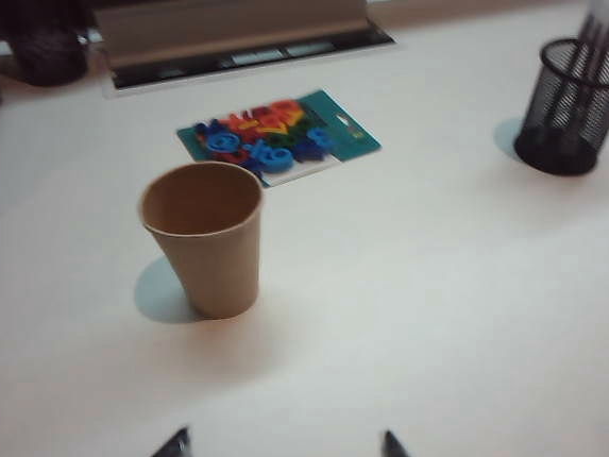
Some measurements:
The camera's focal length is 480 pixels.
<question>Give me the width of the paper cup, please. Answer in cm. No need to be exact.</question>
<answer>roughly 7 cm</answer>
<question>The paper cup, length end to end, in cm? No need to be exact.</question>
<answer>roughly 11 cm</answer>
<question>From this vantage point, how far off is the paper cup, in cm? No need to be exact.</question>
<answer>roughly 29 cm</answer>
